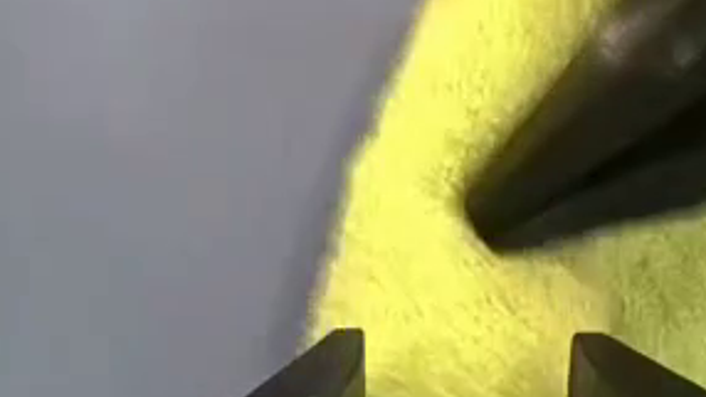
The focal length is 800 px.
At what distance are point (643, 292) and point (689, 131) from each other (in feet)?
0.170

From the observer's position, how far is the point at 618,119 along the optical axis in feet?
0.462

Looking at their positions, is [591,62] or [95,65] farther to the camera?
[95,65]

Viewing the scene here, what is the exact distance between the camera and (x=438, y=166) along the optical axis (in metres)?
0.162

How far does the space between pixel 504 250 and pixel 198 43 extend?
0.104 m

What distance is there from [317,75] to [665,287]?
0.336ft

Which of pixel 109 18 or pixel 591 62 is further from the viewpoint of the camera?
pixel 109 18

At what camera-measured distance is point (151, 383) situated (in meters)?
0.160

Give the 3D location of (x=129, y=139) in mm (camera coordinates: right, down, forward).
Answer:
(-53, -14, 193)

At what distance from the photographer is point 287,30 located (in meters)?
0.221

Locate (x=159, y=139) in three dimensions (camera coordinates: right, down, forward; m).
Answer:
(-0.046, -0.014, 0.194)

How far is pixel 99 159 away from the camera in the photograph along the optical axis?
0.188 m

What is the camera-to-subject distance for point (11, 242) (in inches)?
6.81

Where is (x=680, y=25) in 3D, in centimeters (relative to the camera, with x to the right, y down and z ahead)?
(5.4, -2.9, 13.1)

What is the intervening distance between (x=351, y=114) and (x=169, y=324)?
73mm

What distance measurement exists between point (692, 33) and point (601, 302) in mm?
59

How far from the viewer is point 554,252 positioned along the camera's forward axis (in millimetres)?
161

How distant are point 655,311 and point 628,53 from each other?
6.7 cm

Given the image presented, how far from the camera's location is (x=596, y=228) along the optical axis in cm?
15.2

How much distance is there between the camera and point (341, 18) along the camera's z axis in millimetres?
227

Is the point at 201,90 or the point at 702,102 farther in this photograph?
the point at 201,90
